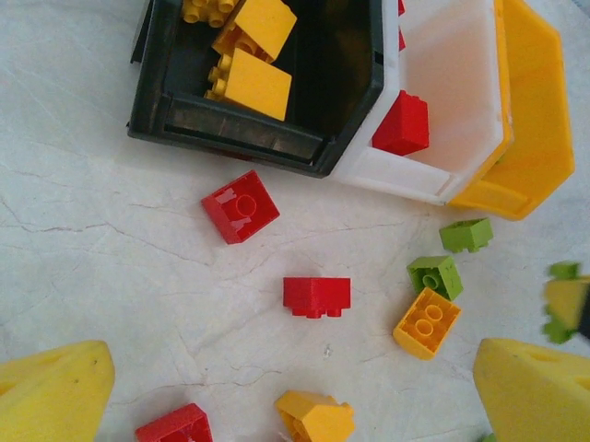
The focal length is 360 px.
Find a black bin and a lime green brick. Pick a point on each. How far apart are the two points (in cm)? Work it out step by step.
Black bin: at (333, 51), depth ≈ 22.8 cm
Lime green brick: at (433, 272), depth ≈ 29.2 cm
Gap in the image plane ≈ 17.3 cm
Depth gap = 29.2 − 22.8 = 6.4 cm
Distance = √(gap in the image plane² + depth gap²) = √(17.3² + 6.4²) = 18.4 cm
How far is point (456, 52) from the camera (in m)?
0.291
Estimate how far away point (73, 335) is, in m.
0.174
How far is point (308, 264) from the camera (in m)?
0.252
